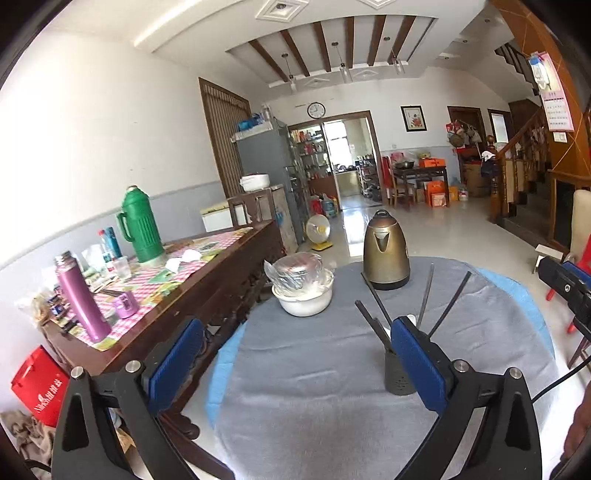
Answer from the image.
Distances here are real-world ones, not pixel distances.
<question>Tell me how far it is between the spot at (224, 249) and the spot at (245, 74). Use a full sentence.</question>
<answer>The 3D distance between the spot at (224, 249) and the spot at (245, 74) comes to 320.5 centimetres.</answer>
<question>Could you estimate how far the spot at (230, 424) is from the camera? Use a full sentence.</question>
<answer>The spot at (230, 424) has a depth from the camera of 33.1 centimetres.</answer>
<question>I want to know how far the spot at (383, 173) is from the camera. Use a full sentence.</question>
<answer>In this image, the depth of the spot at (383, 173) is roughly 405.4 centimetres.</answer>
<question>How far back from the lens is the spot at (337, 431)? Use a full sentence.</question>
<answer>The camera sees the spot at (337, 431) at a depth of 28.7 centimetres.</answer>
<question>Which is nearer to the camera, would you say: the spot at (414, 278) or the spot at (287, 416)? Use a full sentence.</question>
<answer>Of the spot at (414, 278) and the spot at (287, 416), the shallower in depth is the spot at (287, 416).</answer>
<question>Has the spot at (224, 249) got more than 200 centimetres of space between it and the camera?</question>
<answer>No.</answer>
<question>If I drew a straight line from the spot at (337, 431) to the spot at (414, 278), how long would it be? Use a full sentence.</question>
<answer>Measured point to point, the spot at (337, 431) and the spot at (414, 278) are 53.9 centimetres apart.</answer>
